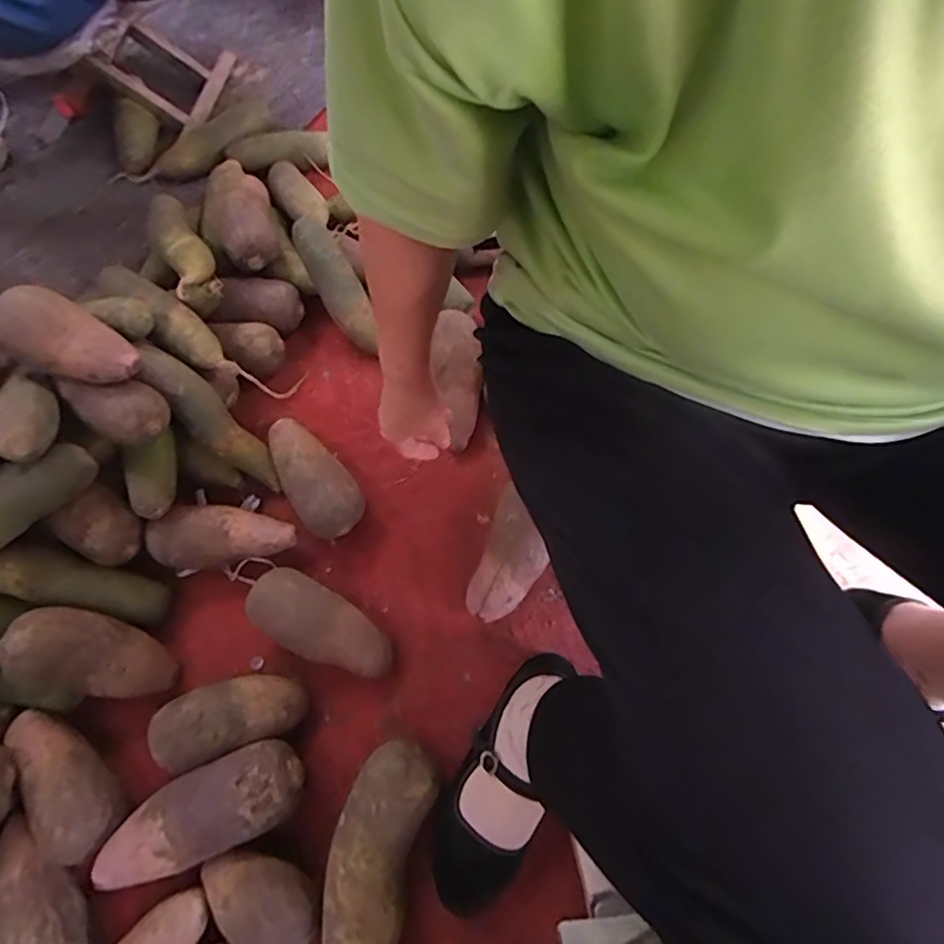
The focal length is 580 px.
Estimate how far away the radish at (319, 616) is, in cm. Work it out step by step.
Edges: (251, 586), (391, 667)
Actual size ~ 17.2 cm
Size in the image = sqrt((391 - 251)**2 + (667 - 586)**2) = 162 px
Distance from the camera = focal length * actual size / size in the image = 580 * 17.2 / 162 = 61.6 cm
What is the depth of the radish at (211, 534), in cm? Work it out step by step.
Edges: (144, 543), (296, 529)
Actual size ~ 17.2 cm
Size in the image = sqrt((296 - 144)**2 + (543 - 529)**2) = 153 px
Distance from the camera = focal length * actual size / size in the image = 580 * 17.2 / 153 = 65.2 cm
